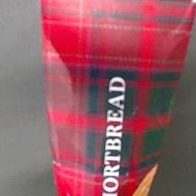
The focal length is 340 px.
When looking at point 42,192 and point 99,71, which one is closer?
point 99,71

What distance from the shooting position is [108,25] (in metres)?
0.091

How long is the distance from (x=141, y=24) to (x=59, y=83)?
0.030 meters

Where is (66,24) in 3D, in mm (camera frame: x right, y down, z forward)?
(-8, -20, 94)

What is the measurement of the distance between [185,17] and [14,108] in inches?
5.52

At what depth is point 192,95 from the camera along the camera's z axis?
20.9 centimetres

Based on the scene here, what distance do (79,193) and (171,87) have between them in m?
0.045

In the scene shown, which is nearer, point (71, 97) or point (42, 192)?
point (71, 97)

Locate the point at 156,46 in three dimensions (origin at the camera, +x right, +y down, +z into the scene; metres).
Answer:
(0.016, -0.014, 0.094)

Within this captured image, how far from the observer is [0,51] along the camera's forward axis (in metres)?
0.199

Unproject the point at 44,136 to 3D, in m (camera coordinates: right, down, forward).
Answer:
(-0.033, 0.024, 0.216)

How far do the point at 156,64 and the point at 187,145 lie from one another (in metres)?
0.138

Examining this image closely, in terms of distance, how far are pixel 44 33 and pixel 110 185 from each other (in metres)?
0.051

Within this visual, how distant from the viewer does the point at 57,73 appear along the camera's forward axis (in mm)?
102

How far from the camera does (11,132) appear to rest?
0.215 meters

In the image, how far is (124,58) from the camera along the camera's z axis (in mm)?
94

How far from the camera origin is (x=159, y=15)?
0.092m

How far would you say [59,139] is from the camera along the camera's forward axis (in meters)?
0.109

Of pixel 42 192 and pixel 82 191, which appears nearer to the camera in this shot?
pixel 82 191

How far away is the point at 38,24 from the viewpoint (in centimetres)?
19.4
